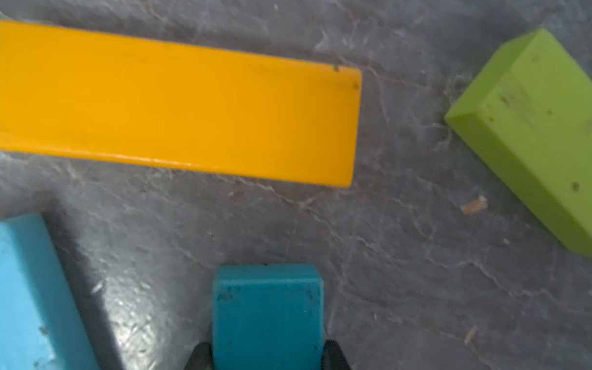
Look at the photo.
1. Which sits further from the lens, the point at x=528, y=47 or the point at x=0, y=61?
point at x=528, y=47
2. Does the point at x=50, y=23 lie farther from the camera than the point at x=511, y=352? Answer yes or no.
No.
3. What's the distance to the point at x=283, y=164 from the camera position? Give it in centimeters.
8.5
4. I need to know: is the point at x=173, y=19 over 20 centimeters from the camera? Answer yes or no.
No.
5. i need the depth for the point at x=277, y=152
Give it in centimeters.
8.4
